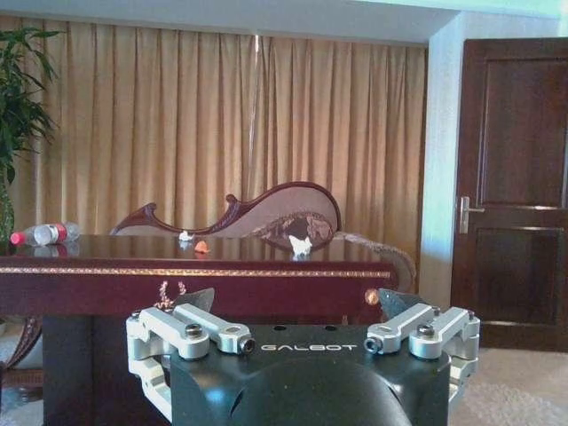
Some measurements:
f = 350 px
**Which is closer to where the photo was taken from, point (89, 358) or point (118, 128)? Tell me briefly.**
Point (89, 358) sits closer.

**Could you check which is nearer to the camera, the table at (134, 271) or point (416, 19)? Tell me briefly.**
the table at (134, 271)

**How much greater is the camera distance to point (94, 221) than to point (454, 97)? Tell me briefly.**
That's about 0.56 metres.

